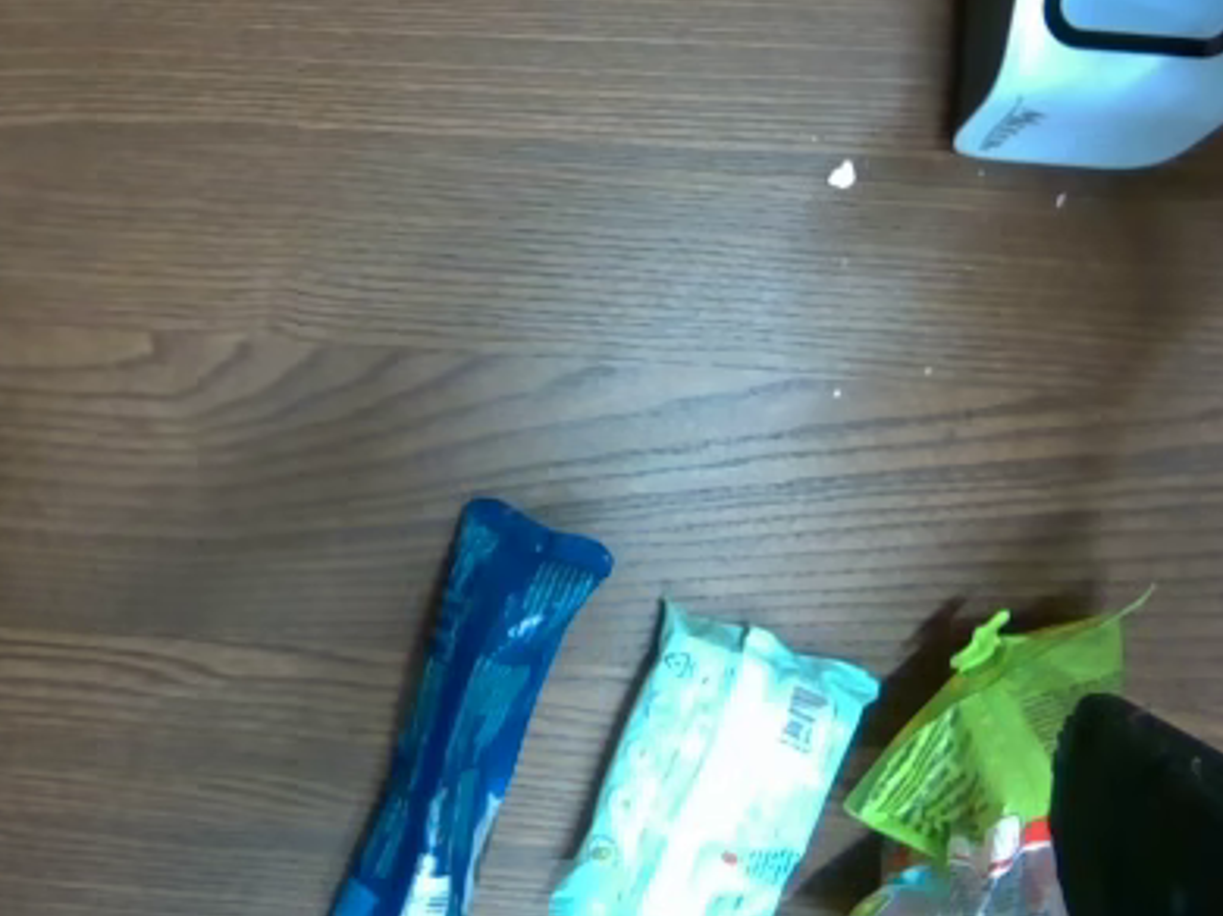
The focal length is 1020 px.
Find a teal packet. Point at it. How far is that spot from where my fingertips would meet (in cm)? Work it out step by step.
Where the fingertips would meet: at (494, 752), depth ≈ 9.5 cm
Teal packet: at (744, 716), depth ≈ 37.3 cm
Ahead = object depth - fingertip depth = 37.3 - 9.5 = 27.8 cm
Right of the fingertips ≈ 8.9 cm
Down from the fingertips ≈ 8.5 cm
Straight-line distance = √(ahead² + right² + down²) = √(27.8² + 8.9² + 8.5²) = 30.4 cm
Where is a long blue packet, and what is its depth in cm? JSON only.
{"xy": [531, 572], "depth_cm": 37.7}
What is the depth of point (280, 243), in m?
0.419
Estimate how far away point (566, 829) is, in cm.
40.3
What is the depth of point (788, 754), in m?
0.370
